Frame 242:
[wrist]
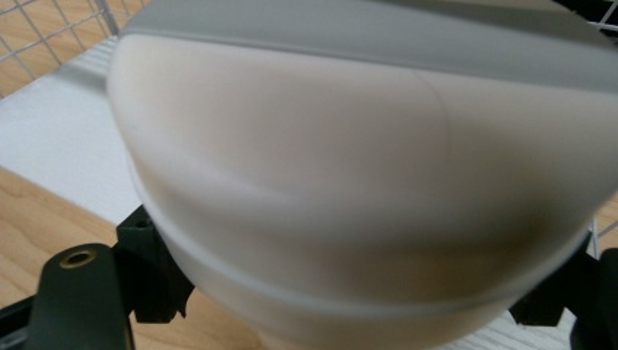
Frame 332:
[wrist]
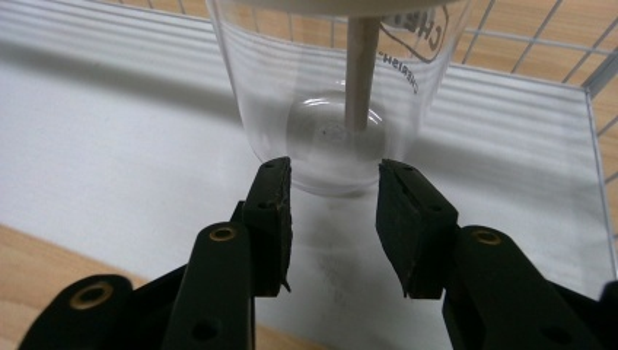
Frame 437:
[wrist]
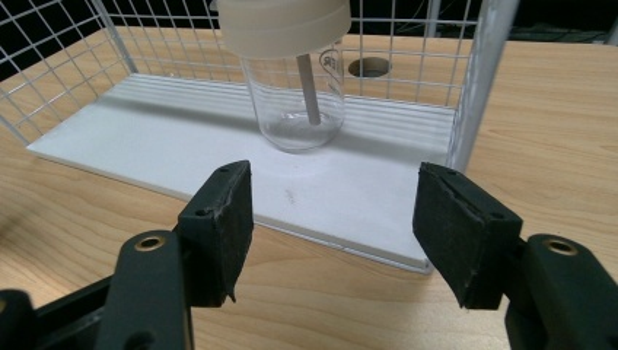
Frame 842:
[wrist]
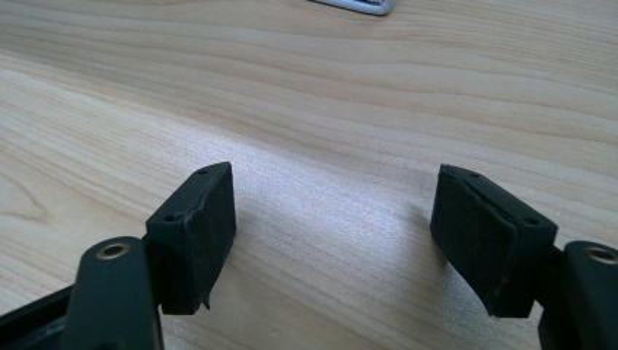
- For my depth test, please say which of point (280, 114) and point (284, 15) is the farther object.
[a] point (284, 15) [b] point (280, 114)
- [a] point (284, 15)
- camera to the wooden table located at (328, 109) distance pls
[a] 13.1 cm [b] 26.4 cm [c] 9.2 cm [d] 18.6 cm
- [a] 13.1 cm
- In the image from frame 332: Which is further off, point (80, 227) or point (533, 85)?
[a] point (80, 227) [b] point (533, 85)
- [b] point (533, 85)
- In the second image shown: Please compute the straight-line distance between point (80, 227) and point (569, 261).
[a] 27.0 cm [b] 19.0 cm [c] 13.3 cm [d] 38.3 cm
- [b] 19.0 cm
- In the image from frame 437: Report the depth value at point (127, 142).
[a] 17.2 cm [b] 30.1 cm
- [b] 30.1 cm
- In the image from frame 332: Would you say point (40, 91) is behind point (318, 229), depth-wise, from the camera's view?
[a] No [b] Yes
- [b] Yes
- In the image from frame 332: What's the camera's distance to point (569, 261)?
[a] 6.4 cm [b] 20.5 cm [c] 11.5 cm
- [c] 11.5 cm
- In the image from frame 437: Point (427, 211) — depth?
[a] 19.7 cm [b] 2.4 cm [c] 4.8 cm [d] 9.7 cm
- [d] 9.7 cm
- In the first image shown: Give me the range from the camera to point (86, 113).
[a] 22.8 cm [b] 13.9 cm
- [a] 22.8 cm
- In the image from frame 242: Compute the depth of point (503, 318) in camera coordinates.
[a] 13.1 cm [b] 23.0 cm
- [a] 13.1 cm
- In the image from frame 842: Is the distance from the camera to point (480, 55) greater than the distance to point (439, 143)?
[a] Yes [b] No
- [a] Yes
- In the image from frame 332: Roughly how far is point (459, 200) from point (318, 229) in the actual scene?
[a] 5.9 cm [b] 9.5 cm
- [a] 5.9 cm
